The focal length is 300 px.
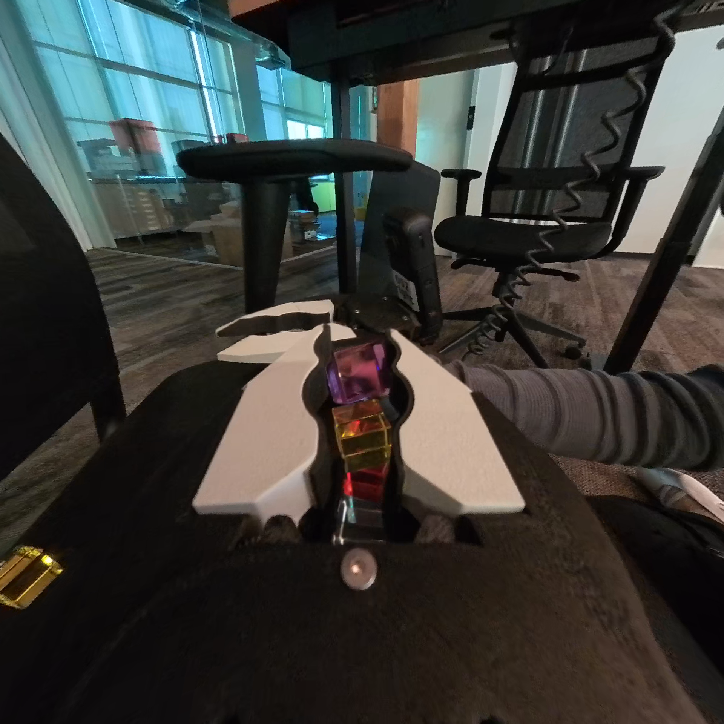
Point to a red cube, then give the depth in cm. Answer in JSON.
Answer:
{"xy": [366, 483], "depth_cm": 17.9}

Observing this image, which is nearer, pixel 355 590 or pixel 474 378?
pixel 355 590

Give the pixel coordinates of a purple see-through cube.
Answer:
(358,372)

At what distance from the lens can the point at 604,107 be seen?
1.035 m

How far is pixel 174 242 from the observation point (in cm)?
421.1

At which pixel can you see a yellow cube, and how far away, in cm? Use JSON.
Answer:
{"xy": [364, 439], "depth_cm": 16.1}

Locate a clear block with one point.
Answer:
[358, 521]

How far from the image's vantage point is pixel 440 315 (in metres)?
0.274

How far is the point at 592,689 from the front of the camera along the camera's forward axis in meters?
0.039

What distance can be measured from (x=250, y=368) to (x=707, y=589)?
67.3 centimetres

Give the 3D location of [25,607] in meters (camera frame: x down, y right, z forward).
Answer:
(0.153, -0.210, 0.190)

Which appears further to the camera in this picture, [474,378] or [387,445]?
[474,378]

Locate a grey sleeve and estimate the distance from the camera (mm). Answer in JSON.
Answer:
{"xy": [587, 415], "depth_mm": 291}

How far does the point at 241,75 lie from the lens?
195.65 inches

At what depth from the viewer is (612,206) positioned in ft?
3.439

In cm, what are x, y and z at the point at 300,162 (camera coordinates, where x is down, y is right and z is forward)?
(-19.9, -6.1, 30.3)

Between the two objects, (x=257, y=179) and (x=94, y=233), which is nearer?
(x=257, y=179)

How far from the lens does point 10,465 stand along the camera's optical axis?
0.874 ft

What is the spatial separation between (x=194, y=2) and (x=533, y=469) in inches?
254.33

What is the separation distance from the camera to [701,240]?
253.0 centimetres

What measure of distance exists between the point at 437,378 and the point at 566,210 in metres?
0.677

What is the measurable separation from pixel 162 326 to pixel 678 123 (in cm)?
403.8
